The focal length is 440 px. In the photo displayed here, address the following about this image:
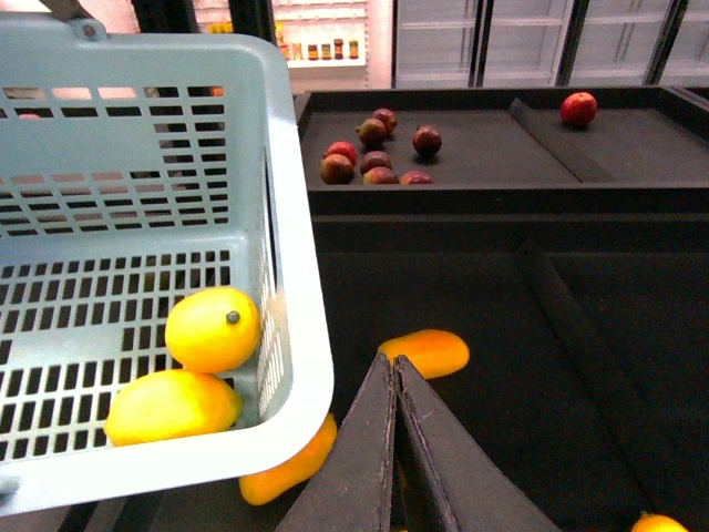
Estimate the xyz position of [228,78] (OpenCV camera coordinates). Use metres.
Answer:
(-0.088, -0.136, 0.307)

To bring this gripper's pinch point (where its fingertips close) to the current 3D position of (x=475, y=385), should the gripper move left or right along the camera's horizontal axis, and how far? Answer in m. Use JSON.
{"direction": "right", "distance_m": 0.150}

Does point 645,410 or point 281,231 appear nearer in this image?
point 281,231

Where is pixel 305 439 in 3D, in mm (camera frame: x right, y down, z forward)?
(-19, 63, 164)

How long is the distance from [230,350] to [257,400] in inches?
2.62

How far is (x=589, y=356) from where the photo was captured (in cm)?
61.2

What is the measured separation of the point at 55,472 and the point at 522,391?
538mm

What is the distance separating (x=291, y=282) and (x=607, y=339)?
601 mm

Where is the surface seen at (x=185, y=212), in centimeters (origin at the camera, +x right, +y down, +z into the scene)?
(-15.8, -5.5, 41.0)

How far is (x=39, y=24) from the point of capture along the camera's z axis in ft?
0.881

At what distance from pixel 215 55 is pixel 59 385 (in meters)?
0.275

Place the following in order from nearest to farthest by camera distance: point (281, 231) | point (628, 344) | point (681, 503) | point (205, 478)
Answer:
1. point (205, 478)
2. point (281, 231)
3. point (681, 503)
4. point (628, 344)

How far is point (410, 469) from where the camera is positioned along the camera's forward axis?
0.263ft

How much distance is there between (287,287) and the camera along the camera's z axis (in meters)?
0.205

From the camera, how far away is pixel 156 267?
0.401 meters

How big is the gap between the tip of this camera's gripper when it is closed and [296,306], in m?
0.106

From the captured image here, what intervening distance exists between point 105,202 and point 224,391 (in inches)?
7.81

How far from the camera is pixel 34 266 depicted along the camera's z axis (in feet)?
1.278

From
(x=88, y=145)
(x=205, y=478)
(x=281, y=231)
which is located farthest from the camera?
(x=88, y=145)

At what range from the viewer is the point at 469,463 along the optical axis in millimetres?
67

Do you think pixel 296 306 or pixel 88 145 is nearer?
pixel 296 306

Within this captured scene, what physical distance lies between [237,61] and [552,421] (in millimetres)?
520

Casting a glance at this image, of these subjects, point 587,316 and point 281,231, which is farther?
point 587,316

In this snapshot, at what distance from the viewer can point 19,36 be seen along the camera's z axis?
27.0 centimetres

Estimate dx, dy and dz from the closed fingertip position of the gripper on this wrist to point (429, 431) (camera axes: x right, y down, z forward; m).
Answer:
(0.005, 0.004, -0.027)

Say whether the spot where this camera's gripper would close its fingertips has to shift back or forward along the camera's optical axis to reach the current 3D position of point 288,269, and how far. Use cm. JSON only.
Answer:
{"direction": "forward", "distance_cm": 11.2}

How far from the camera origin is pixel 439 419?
0.076 metres
